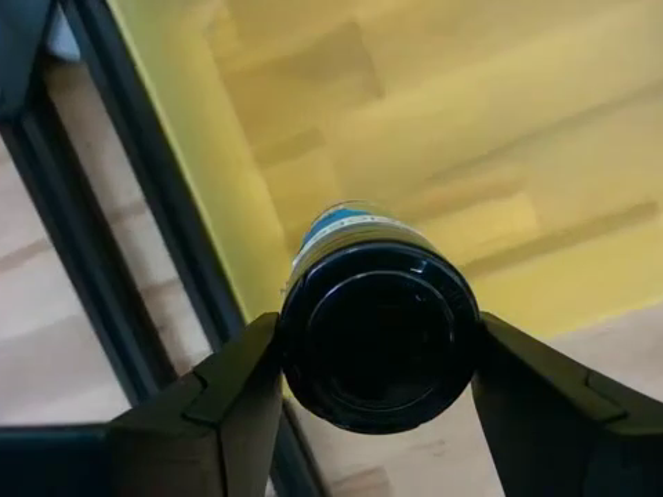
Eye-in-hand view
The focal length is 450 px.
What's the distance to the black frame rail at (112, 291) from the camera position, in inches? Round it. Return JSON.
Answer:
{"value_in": 9}
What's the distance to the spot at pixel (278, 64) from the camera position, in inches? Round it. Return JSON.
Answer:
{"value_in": 8}
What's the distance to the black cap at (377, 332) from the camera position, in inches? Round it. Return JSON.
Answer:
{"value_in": 4}
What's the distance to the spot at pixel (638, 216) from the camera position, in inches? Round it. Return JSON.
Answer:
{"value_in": 8}
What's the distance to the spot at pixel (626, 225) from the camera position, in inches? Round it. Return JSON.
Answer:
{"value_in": 8}
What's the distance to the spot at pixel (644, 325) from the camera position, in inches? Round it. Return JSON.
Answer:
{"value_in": 8}
